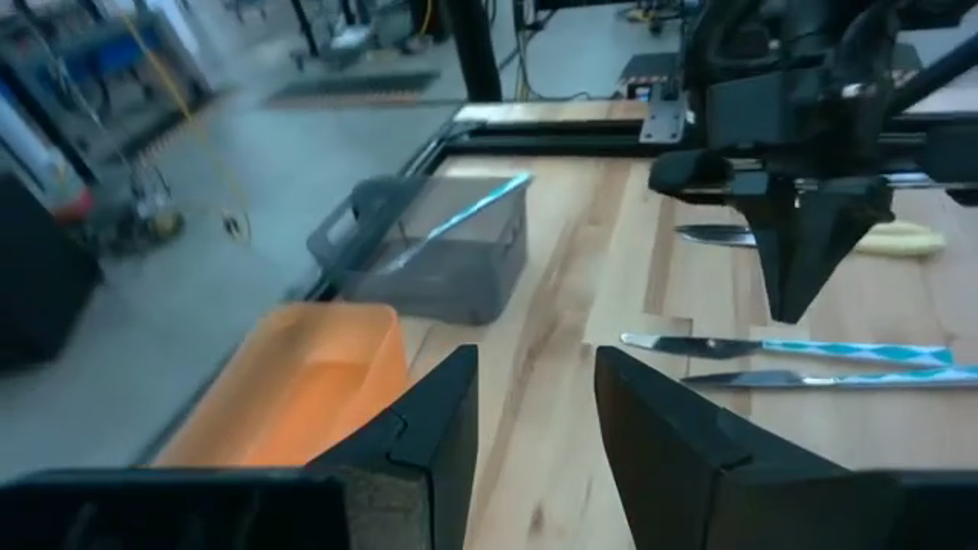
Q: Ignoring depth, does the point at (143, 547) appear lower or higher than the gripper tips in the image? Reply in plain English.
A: The point at (143, 547) is lower in the image.
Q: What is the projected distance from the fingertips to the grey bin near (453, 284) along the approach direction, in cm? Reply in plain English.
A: Measured along the approach axis, the fingertips are short of the grey bin near (453, 284) by 32.0 cm.
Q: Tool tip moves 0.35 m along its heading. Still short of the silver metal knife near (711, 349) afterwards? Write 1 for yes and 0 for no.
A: 0
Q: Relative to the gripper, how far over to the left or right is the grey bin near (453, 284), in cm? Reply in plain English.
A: Centering the tool tip on the grey bin near (453, 284) calls for a sideways translation of 4.7 cm left.
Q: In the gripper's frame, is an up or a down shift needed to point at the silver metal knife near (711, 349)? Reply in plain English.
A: In the gripper's frame, pointing straight at the silver metal knife near (711, 349) requires the gripper to move down.
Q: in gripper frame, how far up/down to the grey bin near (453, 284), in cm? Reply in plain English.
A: The TCP, moving up or down in gripper coordinates to center on the grey bin near (453, 284), needs to go 10.1 cm down.
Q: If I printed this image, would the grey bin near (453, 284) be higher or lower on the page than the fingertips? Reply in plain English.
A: In the image, the grey bin near (453, 284) appears higher than the fingertips.
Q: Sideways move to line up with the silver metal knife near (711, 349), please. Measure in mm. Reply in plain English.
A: Taken left-right from the claw, the silver metal knife near (711, 349) is located 165 mm right.
